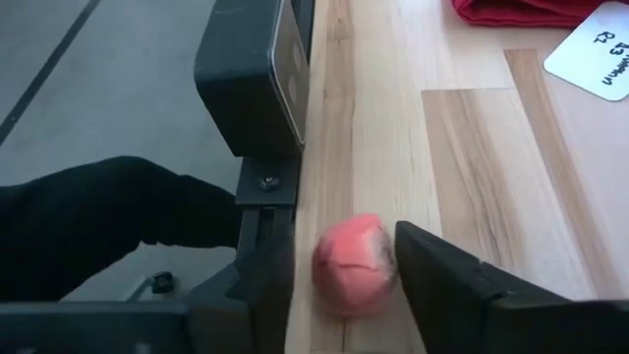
1. Which has the larger distance to the camera, point [459, 85] or the dark bracket at [254, 78]?
point [459, 85]
2. Report the point-to-point distance between the small pink-red toy fruit at [355, 265] and the dark bracket at [254, 78]. Give it in cm.
6.3 cm
3. Which sits further from the lens, the small pink-red toy fruit at [355, 265] or point [132, 294]?
point [132, 294]
4. Measure the straight-line distance from point [165, 29] to point [459, 85]. Give it in cm.
158.8 cm
5. If you stretched a string from point [317, 99] straight to point [291, 55], how long would it be? Give it in cm.
4.4 cm
